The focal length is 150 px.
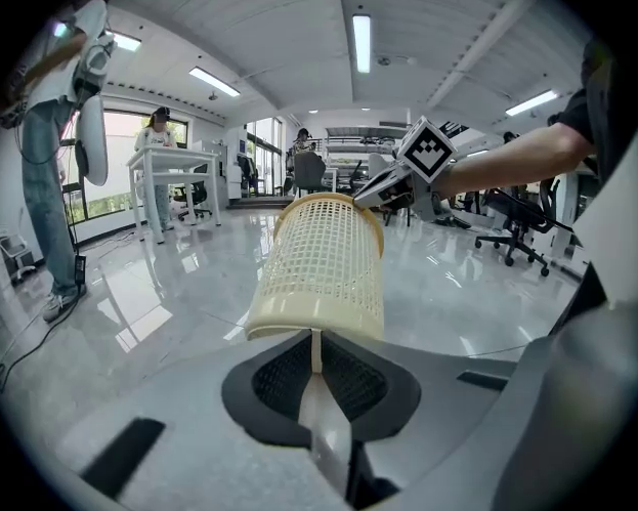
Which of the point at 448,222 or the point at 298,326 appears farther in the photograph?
the point at 448,222

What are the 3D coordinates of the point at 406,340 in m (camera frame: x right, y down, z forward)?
(0.193, 0.189, 0.293)

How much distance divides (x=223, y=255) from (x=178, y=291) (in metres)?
0.344

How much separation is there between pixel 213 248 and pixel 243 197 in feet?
16.520

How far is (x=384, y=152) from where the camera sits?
297.1 centimetres

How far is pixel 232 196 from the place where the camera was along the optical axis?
13.696 ft

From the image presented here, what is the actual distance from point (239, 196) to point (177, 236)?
3.856m

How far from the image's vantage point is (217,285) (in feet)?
1.583

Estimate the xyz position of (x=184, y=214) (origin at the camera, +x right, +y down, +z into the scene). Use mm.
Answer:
(-2497, -764, 2305)

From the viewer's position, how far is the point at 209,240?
3.384 ft

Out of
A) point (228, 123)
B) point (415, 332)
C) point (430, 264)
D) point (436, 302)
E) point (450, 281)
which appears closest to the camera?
point (415, 332)

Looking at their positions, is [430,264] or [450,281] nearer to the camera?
[450,281]

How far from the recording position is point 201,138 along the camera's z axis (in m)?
3.020

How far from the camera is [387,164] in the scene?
142.2 centimetres

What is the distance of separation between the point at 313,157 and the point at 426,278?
173.0 cm

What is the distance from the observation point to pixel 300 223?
0.262 m

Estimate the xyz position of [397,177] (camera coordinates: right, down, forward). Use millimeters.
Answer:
(128, -126, 220)

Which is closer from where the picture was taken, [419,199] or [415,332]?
[419,199]

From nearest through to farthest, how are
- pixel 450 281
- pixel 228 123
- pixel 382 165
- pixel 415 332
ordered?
pixel 415 332
pixel 450 281
pixel 382 165
pixel 228 123

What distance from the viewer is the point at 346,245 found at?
22.9 centimetres

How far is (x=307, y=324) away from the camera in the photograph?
0.149m

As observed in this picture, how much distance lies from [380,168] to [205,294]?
1.859 metres

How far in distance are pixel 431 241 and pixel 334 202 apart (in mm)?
1250
